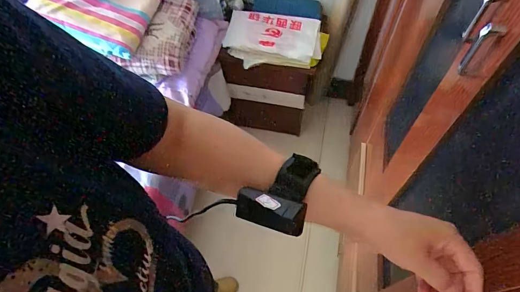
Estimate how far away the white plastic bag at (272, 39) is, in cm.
118.6
